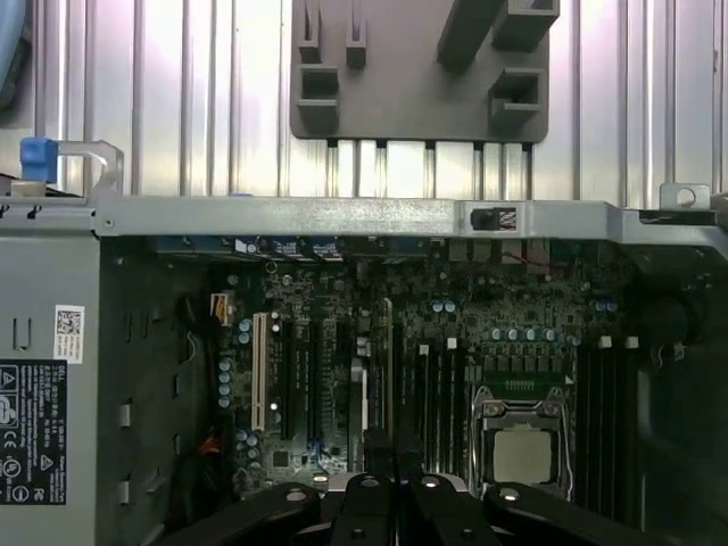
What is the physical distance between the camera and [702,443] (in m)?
0.280

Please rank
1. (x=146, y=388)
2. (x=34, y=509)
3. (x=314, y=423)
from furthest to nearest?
(x=314, y=423)
(x=146, y=388)
(x=34, y=509)

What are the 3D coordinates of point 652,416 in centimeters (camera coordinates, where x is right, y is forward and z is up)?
(21.6, 33.2, -10.2)

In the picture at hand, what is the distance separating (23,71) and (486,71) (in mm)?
375

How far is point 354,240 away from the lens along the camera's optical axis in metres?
0.232

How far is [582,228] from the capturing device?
195 mm

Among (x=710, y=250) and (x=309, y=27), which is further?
(x=309, y=27)

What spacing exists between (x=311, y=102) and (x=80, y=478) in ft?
0.861

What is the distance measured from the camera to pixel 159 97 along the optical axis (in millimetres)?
365

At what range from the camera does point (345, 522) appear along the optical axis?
9.5 cm

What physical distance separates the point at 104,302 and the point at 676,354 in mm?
349

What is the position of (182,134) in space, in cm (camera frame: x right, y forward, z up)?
(-14.6, 36.4, 11.8)

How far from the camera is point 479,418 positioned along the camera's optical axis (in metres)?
0.341

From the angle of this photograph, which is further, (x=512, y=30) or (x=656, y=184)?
(x=656, y=184)

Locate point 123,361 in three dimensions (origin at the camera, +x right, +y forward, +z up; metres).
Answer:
(-0.117, 0.220, -0.040)

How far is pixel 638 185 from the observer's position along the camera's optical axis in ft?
1.202

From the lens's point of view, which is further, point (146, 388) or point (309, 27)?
point (309, 27)

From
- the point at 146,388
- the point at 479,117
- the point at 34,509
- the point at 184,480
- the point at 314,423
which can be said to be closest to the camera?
the point at 34,509

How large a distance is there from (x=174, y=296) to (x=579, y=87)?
1.153 ft

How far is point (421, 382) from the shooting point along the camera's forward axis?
0.342 m

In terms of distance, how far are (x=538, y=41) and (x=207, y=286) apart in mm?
319

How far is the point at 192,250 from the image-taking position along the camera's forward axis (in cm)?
23.7

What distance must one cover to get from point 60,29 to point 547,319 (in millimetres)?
455
